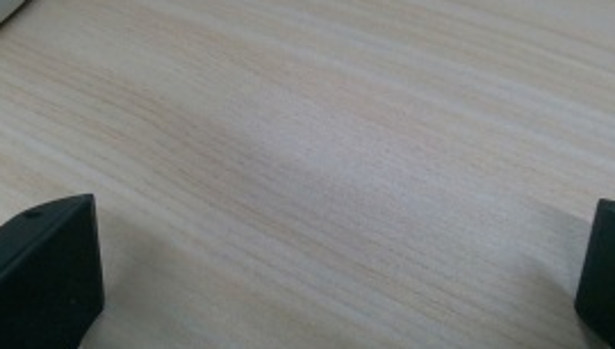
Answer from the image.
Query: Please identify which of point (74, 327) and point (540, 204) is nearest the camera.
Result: Point (74, 327)
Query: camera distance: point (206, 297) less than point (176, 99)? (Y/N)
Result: Y
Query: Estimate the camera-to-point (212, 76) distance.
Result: 12.3 cm
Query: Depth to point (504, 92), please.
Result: 12.6 cm
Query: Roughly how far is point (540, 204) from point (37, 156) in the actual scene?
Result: 11.5 cm
